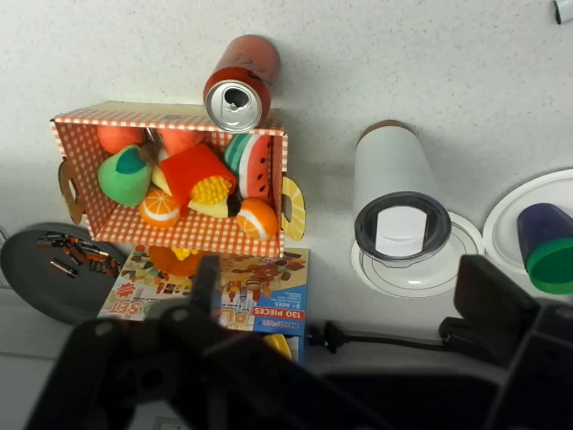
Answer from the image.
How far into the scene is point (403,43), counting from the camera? Around 47.1 centimeters.
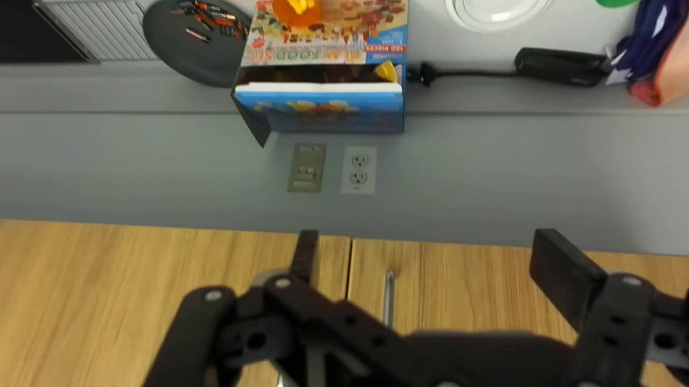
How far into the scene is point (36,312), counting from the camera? Around 38.8 centimeters.
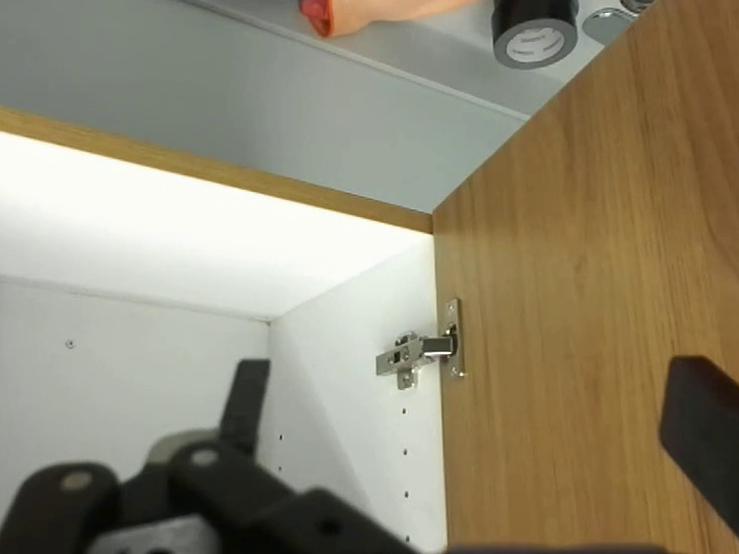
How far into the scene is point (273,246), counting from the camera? Around 60.4 centimeters.
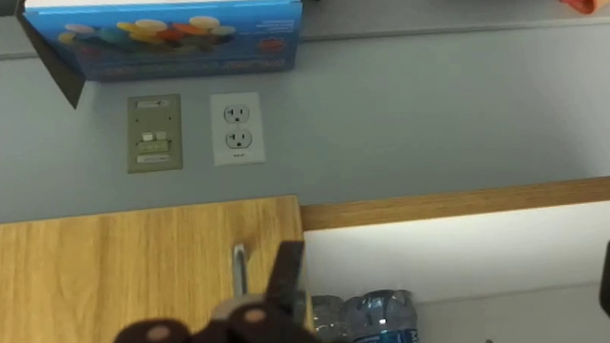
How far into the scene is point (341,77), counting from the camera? Around 81.4 centimeters.
